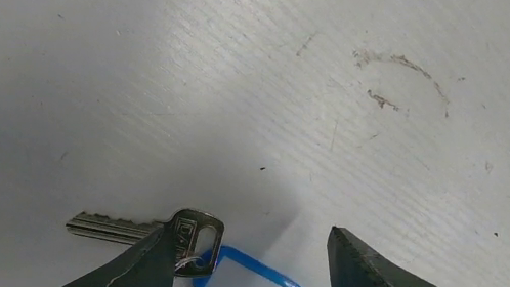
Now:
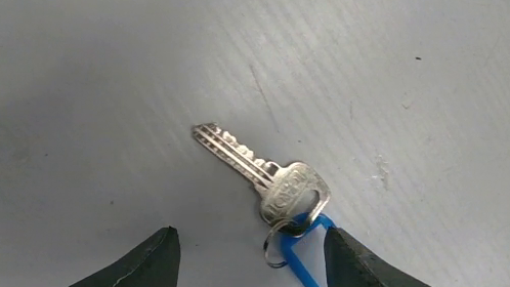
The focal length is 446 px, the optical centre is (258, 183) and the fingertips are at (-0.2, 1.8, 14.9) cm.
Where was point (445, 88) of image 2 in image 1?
[301, 181]
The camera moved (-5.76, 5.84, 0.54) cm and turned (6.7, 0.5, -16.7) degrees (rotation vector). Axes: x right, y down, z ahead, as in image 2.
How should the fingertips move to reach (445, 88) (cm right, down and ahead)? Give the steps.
In image 1: (301, 181)
Lens distortion: small
With the camera's turn undone = (301, 181) rotated by (-6.7, -0.5, 16.7) degrees = (289, 245)
Disparity in y = 245 - 88 = 157 px
Pixels from centre = 245 - 183 = 62 px
Depth = (focal length × move down - pixels from centre × move ahead) / disparity = (446 × 5.84 - 62 × 0.54) / 157 = (2604.64 - 33.48) / 157 = 2571.16 / 157 = 16.4 cm
Right of the camera = (x - centre x) × depth / focal length = (445 - 258) × 16.4 / 446 = 6.9 cm
Down from the camera = (y - centre y) × depth / focal length = (88 - 183) × 16.4 / 446 = -3.5 cm
From the fingertips = (right, down, depth) - fingertips = (6.9, -3.5, 16.4) - (-0.2, 1.8, 14.9) = (7.1, -5.3, 1.5) cm
Is that point where the fingertips would close? no
